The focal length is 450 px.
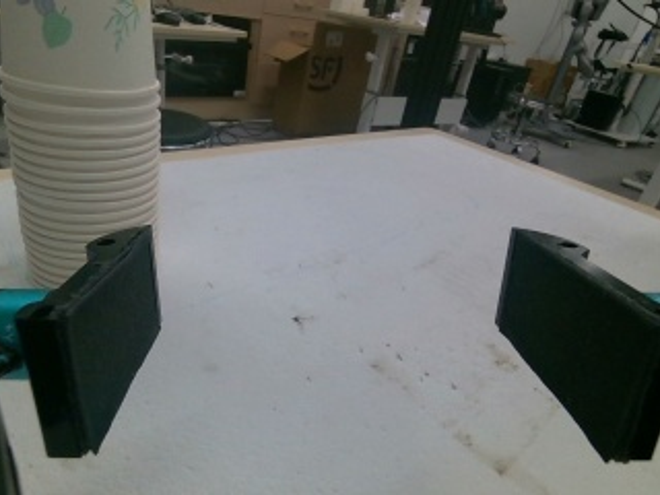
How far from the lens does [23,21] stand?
168 millimetres

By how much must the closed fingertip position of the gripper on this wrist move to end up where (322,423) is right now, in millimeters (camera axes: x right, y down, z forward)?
(-2, 70, 81)

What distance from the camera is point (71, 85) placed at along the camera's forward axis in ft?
0.585

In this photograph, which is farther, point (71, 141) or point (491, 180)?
point (491, 180)

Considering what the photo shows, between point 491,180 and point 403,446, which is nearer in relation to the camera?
point 403,446

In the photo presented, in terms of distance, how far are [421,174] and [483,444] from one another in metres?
0.365

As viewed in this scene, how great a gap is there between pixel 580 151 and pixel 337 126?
2290 millimetres

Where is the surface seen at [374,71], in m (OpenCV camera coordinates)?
(0.219, -0.892, 2.287)

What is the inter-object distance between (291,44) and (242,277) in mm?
2693

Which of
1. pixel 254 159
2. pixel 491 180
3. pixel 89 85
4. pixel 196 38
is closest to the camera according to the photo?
pixel 89 85

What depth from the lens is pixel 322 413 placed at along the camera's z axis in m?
0.200

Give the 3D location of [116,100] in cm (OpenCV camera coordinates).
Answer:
(-9.5, -6.6, 19.0)

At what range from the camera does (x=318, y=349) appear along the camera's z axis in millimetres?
235

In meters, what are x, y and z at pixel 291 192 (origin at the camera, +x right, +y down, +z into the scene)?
(-0.036, -0.050, 0.408)

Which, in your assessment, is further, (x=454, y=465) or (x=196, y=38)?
(x=196, y=38)

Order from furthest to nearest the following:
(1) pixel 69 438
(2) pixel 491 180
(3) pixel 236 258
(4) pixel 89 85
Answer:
(2) pixel 491 180 > (3) pixel 236 258 > (4) pixel 89 85 > (1) pixel 69 438

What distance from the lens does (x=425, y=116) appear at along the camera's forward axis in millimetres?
1491

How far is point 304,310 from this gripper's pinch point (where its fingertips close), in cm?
15.1

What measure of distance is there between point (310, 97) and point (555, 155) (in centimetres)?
207.9

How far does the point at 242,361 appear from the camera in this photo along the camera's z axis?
216 mm

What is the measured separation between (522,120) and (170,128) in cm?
307.7

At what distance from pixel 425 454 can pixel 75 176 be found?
0.650 ft

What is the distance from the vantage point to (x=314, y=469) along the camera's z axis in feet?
0.575

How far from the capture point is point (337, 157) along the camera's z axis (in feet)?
1.699

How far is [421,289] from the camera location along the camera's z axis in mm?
307

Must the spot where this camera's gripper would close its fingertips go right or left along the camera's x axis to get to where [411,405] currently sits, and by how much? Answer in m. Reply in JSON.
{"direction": "right", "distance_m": 0.039}

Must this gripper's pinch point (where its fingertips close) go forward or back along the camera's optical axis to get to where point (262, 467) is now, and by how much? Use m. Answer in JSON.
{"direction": "forward", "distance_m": 0.057}
